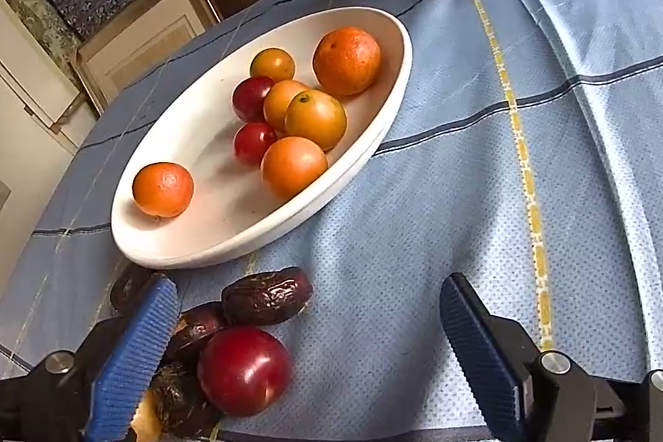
**Question:** Trimming one side off the image so that the white oval plate seen at (230, 217) stays in, which side goes, the left or right?
A: right
B: left
**Answer:** A

**Question:** Which way in the image should the red fruit seen at (245, 369) be dragged so it ends up nearer the orange fruit seen at (346, 62), right or left?
A: right
B: left
**Answer:** A

**Question:** Reading the image from its top edge downward, does the red fruit seen at (245, 369) come after the orange fruit seen at (346, 62)?
A: yes
B: no
**Answer:** A

**Question:** If I put my fingers on the left side of the red fruit seen at (245, 369), from the camera's view, are they between the red fruit seen at (245, 369) and the orange fruit seen at (346, 62)?
A: yes
B: no
**Answer:** B

**Question:** Reading the image line by line, starting at the top like a page of text, which of the orange fruit seen at (346, 62) or the red fruit seen at (245, 369) comes earlier?
A: the orange fruit
B: the red fruit
**Answer:** A

**Question:** A rope from the camera is just long enough to reach the orange fruit seen at (346, 62). Would it reach the red fruit seen at (245, 369) too?
A: no
B: yes
**Answer:** B

